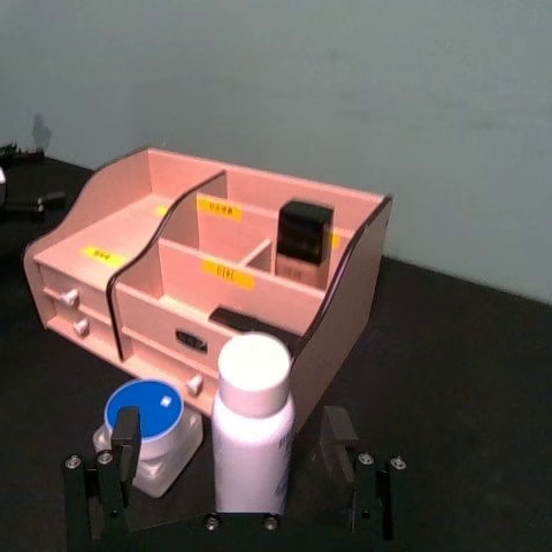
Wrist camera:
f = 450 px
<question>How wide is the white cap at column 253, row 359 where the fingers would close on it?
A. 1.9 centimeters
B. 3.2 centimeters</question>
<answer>B.</answer>
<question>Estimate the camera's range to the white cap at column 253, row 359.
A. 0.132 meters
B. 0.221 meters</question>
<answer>B.</answer>
